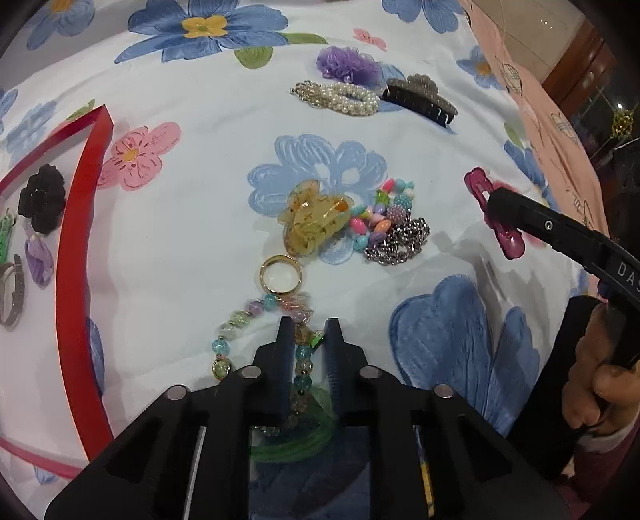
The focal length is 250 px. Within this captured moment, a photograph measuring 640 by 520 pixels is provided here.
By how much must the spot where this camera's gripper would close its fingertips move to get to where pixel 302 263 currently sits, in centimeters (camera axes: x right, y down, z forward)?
(-0.3, -3.4, 1.1)

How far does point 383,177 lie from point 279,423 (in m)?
0.176

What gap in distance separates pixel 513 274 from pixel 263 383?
0.726ft

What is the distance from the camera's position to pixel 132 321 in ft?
0.358

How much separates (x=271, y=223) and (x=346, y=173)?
0.070 meters

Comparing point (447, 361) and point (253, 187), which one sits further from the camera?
point (253, 187)

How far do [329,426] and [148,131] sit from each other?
0.809ft

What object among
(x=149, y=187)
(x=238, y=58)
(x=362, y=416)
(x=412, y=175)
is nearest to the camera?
(x=362, y=416)

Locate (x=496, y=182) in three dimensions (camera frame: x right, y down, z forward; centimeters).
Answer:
(23.1, -10.0, 22.7)

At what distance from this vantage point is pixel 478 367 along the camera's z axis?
0.123 m

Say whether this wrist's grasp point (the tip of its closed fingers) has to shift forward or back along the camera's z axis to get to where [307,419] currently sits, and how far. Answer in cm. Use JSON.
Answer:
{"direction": "back", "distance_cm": 4.0}

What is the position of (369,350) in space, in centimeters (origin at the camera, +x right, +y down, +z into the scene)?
(3.0, 4.3, 11.5)

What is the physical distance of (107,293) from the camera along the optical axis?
11.1 centimetres

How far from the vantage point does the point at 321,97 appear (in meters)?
0.203

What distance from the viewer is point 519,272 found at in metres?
0.170

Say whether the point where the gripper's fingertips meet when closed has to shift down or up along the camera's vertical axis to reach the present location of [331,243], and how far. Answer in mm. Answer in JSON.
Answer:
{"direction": "up", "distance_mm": 47}

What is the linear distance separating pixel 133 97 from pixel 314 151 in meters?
0.211

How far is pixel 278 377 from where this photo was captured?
0.077 meters

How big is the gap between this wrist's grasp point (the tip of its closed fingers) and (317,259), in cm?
4.0

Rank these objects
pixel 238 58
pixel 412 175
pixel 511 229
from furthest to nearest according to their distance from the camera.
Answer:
pixel 238 58 > pixel 412 175 > pixel 511 229

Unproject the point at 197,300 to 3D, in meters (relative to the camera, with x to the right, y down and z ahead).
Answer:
(-0.059, 0.020, 0.122)

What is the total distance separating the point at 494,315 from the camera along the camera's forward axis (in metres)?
0.142

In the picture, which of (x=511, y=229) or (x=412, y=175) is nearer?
(x=511, y=229)

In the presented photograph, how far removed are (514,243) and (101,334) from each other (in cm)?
24.3

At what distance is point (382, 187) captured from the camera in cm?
17.3

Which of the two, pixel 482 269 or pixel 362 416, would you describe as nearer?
pixel 362 416

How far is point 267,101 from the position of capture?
189 mm
